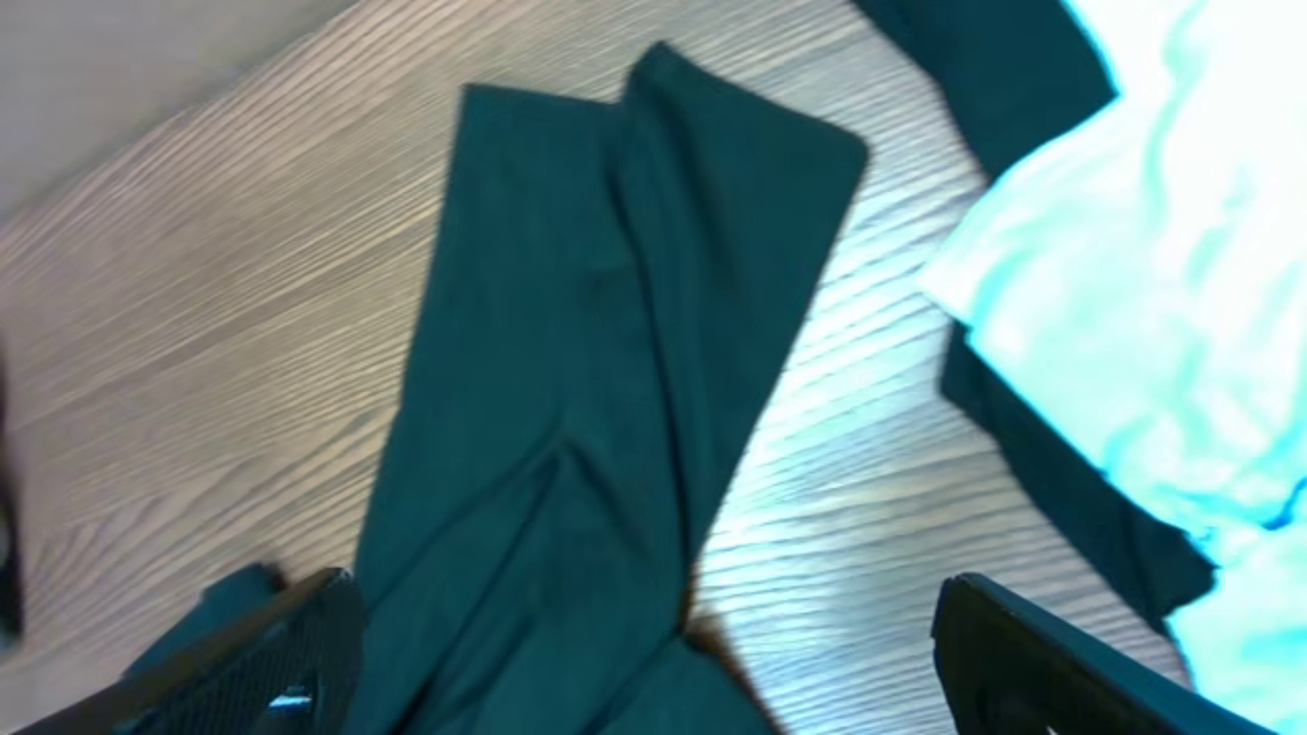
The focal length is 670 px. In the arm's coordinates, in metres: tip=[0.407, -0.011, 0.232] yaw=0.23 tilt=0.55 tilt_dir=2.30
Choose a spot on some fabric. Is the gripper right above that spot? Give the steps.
Fabric: pixel (1118, 272)
Where the gripper would land: (788, 461)
Offset right in the picture ≈ 0.133 m
Offset up in the picture ≈ 0.081 m
Picture right, in the arm's axes = (cos(yaw), sin(yaw)) = (cos(0.23), sin(0.23)) = (0.974, 0.228)
Picture up, in the arm's axes = (-sin(yaw), cos(yaw)) = (-0.228, 0.974)
Move = offset right × picture right + offset up × picture up = 0.133 × (0.974, 0.228) + 0.081 × (-0.228, 0.974) = (0.111, 0.109) m
New position = tip + move = (0.407, -0.011) + (0.111, 0.109) = (0.518, 0.098) m
Distance to move = √(0.111² + 0.109²) = 0.156 m
Lined up (within 0.02 m)? 0.156 ≥ 0.02, so no
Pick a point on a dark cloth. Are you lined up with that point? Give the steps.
Dark cloth: pixel (1005, 52)
Where the gripper would land: (788, 461)
Offset right in the picture ≈ 0.095 m
Offset up in the picture ≈ 0.177 m
Picture right, in the arm's axes = (cos(yaw), sin(yaw)) = (cos(0.23), sin(0.23)) = (0.974, 0.228)
Picture up, in the arm's axes = (-sin(yaw), cos(yaw)) = (-0.228, 0.974)
Move = offset right × picture right + offset up × picture up = 0.095 × (0.974, 0.228) + 0.177 × (-0.228, 0.974) = (0.052, 0.194) m
New position = tip + move = (0.407, -0.011) + (0.052, 0.194) = (0.459, 0.183) m
Distance to move = √(0.052² + 0.194²) = 0.201 m
Lined up (within 0.02 m)? 0.201 ≥ 0.02, so no
